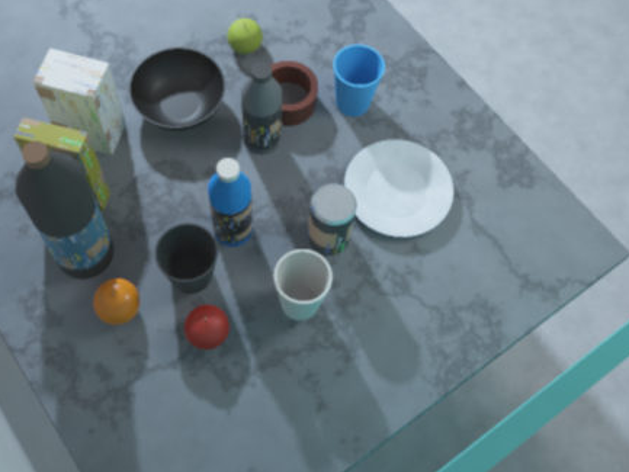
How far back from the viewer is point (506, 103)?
2370 mm

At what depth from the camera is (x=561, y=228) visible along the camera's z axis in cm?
131.2

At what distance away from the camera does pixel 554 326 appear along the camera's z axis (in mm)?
2103

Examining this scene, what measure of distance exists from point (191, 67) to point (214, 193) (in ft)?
1.093

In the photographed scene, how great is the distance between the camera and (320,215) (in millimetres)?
1162

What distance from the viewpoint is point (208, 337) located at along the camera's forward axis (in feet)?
3.785

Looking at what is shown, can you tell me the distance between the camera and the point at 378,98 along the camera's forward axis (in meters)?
1.394

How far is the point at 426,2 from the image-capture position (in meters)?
2.507

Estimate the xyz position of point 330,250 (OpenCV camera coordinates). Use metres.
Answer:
(0.024, 0.022, 1.246)

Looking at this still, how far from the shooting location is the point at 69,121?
1.253 meters

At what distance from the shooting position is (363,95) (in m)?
1.302

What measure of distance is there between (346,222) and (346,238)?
0.067 m

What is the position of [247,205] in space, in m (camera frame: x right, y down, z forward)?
(-0.095, -0.044, 1.166)

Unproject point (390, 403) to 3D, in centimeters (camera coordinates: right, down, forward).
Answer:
(10.7, 23.7, 118.4)
